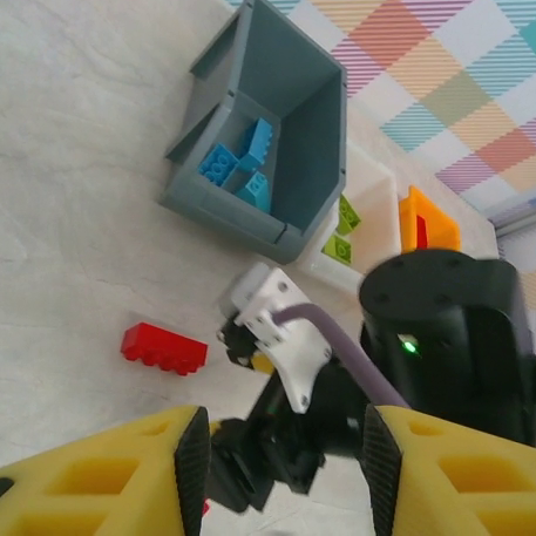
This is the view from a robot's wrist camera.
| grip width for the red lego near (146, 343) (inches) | 1.1 |
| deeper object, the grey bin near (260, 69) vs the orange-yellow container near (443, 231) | orange-yellow container |
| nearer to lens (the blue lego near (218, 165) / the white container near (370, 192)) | blue lego |
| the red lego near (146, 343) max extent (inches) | 2.7 |
